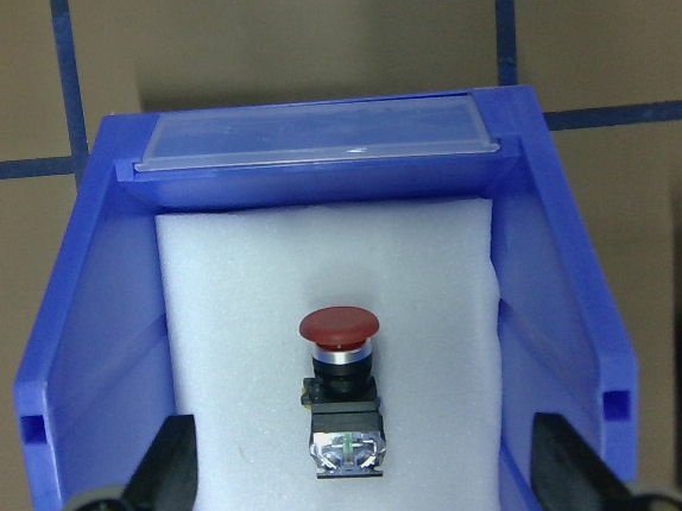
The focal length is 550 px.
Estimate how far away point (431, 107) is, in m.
0.249
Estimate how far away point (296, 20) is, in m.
0.295
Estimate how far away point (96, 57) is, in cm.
30.2
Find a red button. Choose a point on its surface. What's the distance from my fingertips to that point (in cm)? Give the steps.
Where the fingertips would meet: at (369, 425), depth ≈ 16.0 cm
Red button: at (332, 327), depth ≈ 25.9 cm
Forward = object depth - fingertip depth = 25.9 - 16.0 = 9.9 cm
Right of the fingertips ≈ -1.0 cm
Down from the fingertips ≈ -1.1 cm
Distance = sqrt(forward^2 + right^2 + down^2) = sqrt(9.9^2 + (-1.0)^2 + (-1.1)^2) = 10.0 cm
